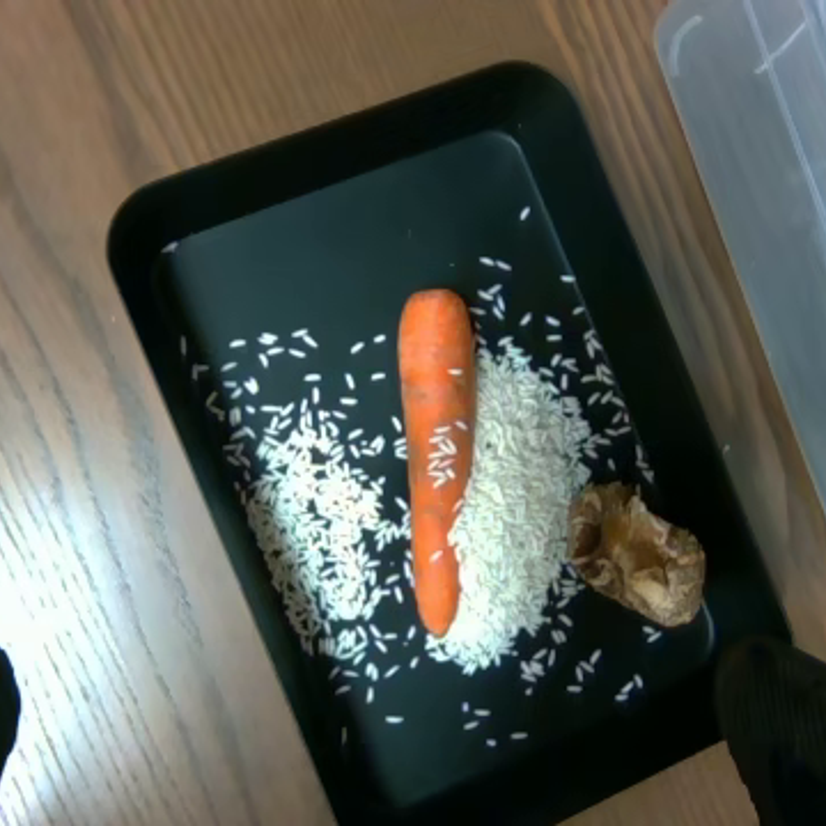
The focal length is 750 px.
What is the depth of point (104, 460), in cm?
29.8
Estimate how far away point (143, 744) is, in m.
0.294
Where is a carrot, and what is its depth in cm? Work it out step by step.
Position in the image: (439, 354)
Opposite edges: (433, 290), (451, 622)
Size in the image = √((451 − 433)² + (622 − 290)²) = 332 px
Physical size ≈ 13.3 cm
Depth = focal length × physical size ÷ size in the image = 750 × 13.3 ÷ 332 = 30.0 cm
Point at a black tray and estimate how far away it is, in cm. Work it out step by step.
Position in the image: (281, 242)
Opposite edges: (227, 554), (682, 369)
Size in the image = √((682 − 227)² + (554 − 369)²) = 491 px
Physical size ≈ 19.7 cm
Depth = focal length × physical size ÷ size in the image = 750 × 19.7 ÷ 491 = 30.1 cm
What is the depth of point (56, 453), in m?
0.296
